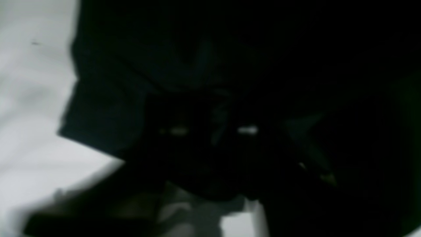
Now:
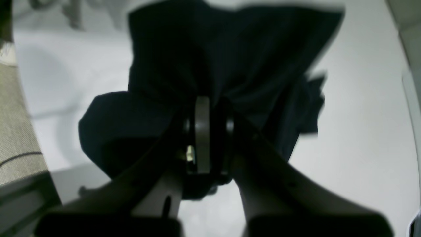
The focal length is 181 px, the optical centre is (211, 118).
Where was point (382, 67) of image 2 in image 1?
out of view
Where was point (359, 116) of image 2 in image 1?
out of view
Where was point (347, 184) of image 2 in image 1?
out of view
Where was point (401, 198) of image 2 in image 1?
out of view
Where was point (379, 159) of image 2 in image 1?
out of view
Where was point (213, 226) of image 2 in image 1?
out of view
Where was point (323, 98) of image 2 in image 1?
out of view
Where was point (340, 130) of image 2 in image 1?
out of view
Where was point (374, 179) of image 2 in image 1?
out of view
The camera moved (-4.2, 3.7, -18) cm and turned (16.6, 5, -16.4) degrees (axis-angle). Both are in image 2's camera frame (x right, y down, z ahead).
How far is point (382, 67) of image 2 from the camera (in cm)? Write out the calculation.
Same point in image 1: out of view, so can't triangulate
Depth by eye ≈ 39.8 cm
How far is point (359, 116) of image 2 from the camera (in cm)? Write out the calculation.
Same point in image 1: out of view, so can't triangulate
Depth by eye ≈ 37.2 cm
